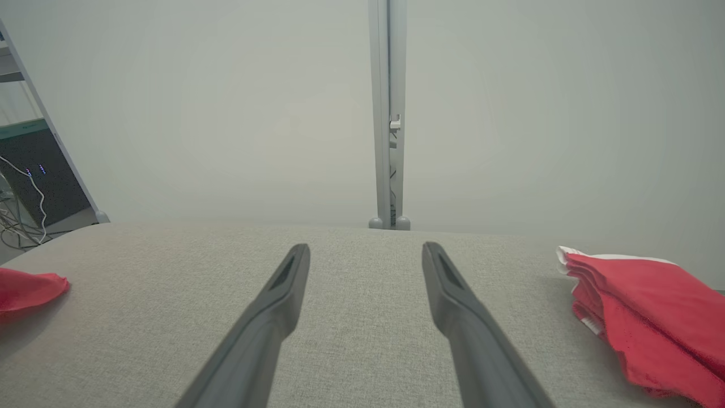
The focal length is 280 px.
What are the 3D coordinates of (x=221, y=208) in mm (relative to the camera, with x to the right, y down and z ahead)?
(-426, -55, 853)

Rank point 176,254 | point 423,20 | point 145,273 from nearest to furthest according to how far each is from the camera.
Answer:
point 145,273
point 176,254
point 423,20

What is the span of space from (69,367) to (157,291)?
0.106 metres

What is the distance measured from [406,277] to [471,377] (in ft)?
0.925

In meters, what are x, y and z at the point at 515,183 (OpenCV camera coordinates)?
(0.366, -0.102, 0.658)

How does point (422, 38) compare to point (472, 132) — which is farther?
point (472, 132)

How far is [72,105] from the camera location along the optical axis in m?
0.774

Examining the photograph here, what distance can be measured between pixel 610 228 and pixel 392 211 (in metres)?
0.533

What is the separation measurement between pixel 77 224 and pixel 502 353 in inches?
80.86

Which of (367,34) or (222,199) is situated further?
(222,199)

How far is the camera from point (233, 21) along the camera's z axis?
1.972 ft

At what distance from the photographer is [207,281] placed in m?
0.353

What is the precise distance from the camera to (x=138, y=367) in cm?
25.1

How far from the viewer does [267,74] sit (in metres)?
0.643

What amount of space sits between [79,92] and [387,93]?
0.861m

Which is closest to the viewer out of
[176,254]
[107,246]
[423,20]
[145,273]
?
[145,273]

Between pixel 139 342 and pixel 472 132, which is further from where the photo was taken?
pixel 472 132

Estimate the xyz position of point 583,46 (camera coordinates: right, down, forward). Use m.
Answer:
(0.422, -0.342, 0.510)

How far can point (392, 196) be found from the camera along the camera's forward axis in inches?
29.38

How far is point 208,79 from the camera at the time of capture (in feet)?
2.204

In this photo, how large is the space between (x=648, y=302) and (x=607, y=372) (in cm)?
6.8

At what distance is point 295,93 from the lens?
0.651 meters

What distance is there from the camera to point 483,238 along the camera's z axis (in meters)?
0.434
